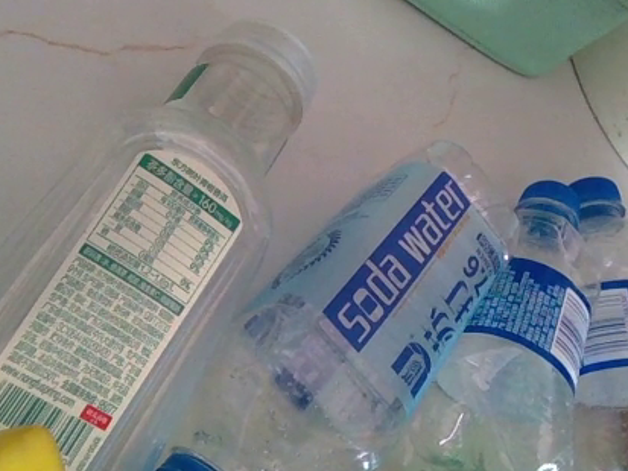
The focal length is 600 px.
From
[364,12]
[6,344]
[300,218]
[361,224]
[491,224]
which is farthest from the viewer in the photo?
[364,12]

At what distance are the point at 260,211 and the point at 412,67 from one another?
0.175 meters

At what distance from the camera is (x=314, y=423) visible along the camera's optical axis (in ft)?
0.520

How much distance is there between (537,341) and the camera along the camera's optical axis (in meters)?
0.209

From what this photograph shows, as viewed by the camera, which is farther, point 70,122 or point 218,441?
point 70,122

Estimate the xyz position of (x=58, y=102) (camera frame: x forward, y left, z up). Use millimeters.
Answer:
(201, 84, 44)

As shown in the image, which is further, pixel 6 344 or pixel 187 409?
pixel 187 409

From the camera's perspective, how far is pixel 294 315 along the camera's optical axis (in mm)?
165

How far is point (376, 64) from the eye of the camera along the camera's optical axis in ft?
0.950

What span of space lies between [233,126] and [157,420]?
0.088m

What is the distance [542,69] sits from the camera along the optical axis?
13.81 inches

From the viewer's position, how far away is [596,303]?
0.838 feet

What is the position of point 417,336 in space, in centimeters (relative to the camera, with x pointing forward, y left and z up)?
(17.9, -3.1, -3.0)

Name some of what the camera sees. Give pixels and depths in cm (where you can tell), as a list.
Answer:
- clear bottle [136, 295]
- soda bottle [386, 303]: 17.6 cm

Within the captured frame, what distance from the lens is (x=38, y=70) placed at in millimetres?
201

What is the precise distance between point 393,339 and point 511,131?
20.5 cm

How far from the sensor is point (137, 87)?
0.218 m

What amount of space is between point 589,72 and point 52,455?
39.3 cm
